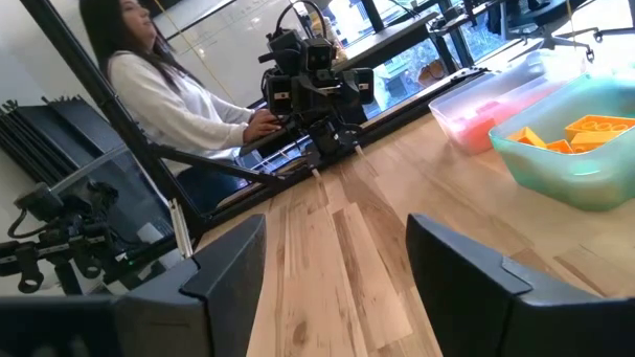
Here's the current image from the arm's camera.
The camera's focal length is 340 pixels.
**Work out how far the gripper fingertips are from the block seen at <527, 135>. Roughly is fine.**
~13 in

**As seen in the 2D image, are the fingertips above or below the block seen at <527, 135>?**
below

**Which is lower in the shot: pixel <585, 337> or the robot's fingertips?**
pixel <585, 337>

